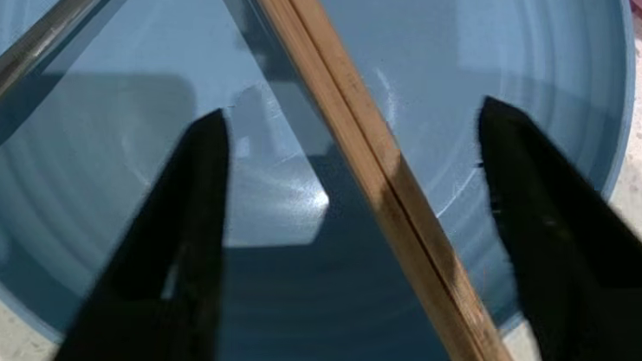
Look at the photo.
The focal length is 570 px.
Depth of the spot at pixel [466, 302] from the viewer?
Around 147 millimetres.
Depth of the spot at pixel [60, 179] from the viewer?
Around 164 millimetres.
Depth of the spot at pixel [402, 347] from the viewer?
Around 161 millimetres.
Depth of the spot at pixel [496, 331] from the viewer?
Around 148 millimetres.
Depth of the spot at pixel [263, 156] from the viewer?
Around 176 millimetres.
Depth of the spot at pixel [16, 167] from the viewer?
Around 160 millimetres.
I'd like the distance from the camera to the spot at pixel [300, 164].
About 177 millimetres.
